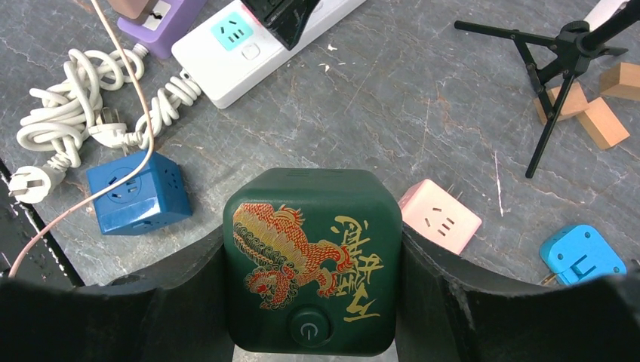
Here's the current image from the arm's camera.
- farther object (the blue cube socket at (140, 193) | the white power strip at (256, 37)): white power strip
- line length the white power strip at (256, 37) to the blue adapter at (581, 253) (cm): 38.3
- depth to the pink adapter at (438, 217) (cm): 27.2
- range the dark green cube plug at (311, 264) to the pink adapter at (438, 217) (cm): 20.0
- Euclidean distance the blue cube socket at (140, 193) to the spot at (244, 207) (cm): 21.5
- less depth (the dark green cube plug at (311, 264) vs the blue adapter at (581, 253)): dark green cube plug
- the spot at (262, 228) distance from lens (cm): 10.0
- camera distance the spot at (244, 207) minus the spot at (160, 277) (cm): 2.3
